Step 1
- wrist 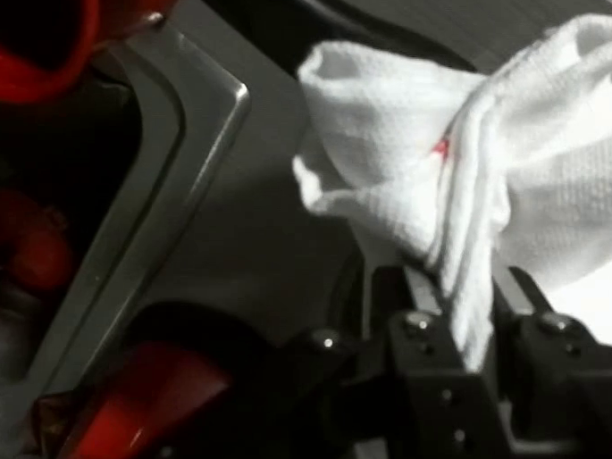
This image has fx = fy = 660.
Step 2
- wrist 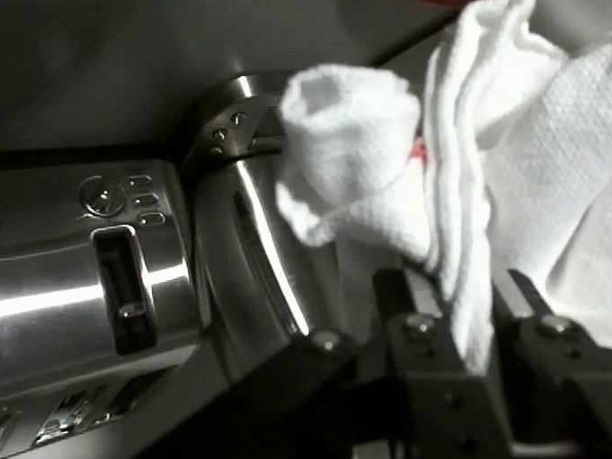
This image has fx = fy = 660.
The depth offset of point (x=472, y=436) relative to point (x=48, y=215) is -34.9 centimetres.
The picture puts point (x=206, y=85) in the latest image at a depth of 50.2 centimetres.
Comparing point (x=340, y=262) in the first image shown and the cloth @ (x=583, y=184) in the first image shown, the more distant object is point (x=340, y=262) in the first image shown.
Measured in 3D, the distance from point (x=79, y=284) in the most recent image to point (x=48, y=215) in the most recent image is 5.2 centimetres.
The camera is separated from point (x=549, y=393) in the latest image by 10.7 centimetres.
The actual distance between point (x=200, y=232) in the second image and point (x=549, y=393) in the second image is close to 44.5 centimetres.
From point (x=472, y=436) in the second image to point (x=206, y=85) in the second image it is 44.5 centimetres.
